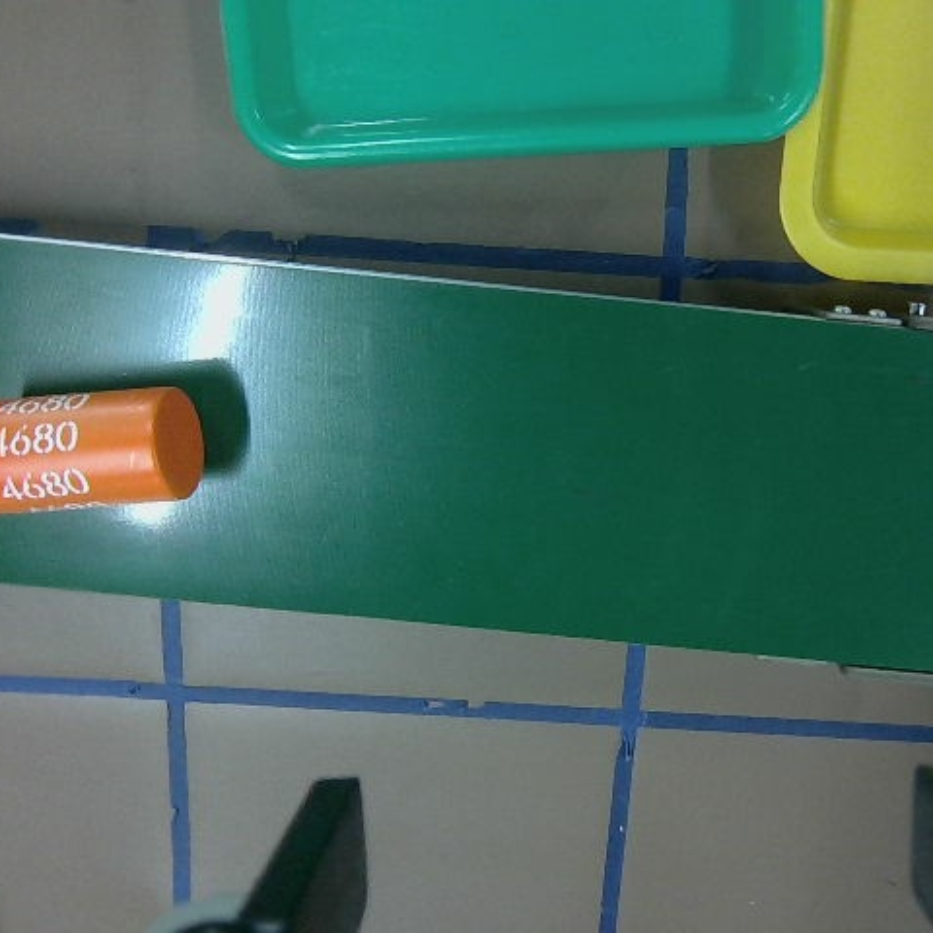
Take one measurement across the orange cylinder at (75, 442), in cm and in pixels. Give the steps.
Actual span ≈ 4.5 cm
Opposite edges: (72, 393), (80, 508)
Span in pixels = √((80 - 72)² + (508 - 393)²) = 115 px
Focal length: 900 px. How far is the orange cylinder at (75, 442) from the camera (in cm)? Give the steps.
Depth = focal length × actual span / span in pixels = 900 × 4.5 / 115 = 35.2 cm
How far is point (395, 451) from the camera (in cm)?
37.9
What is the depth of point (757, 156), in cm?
41.8
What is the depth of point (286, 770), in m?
0.496
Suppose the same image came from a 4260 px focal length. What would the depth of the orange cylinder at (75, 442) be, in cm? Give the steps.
Depth = focal length × actual span / span in pixels = 4260 × 4.5 / 115 = 166.7 cm
